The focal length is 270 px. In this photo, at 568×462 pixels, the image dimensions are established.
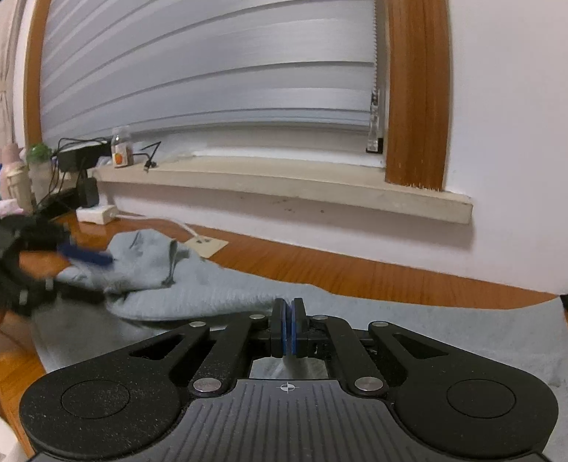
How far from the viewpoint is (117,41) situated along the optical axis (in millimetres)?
470

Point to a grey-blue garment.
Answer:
(224, 291)

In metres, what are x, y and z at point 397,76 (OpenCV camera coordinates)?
(0.124, -0.173, 0.253)

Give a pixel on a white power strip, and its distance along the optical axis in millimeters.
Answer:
(97, 213), 479 millimeters

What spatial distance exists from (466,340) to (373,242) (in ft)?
0.584

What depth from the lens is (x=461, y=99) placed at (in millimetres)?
241

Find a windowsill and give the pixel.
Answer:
(283, 181)

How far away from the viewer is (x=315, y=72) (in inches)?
13.54

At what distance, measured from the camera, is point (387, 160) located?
0.291 meters

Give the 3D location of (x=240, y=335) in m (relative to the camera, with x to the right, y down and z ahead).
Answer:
(-0.013, 0.032, 0.080)

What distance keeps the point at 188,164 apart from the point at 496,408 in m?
0.457

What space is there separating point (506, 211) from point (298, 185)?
273 mm

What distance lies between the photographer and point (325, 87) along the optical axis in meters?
0.347

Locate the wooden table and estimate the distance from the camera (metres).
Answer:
[357, 269], 0.336 metres

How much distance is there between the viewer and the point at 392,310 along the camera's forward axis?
0.242 meters

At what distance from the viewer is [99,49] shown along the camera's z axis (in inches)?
19.85

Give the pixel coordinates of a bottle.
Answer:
(121, 151)

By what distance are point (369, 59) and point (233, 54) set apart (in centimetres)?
21.9

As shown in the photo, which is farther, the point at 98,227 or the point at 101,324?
the point at 98,227

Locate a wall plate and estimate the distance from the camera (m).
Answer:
(206,244), 0.395 m

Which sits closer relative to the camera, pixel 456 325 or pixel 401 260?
pixel 456 325

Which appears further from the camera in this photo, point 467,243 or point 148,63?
point 148,63

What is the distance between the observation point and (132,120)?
1.737ft
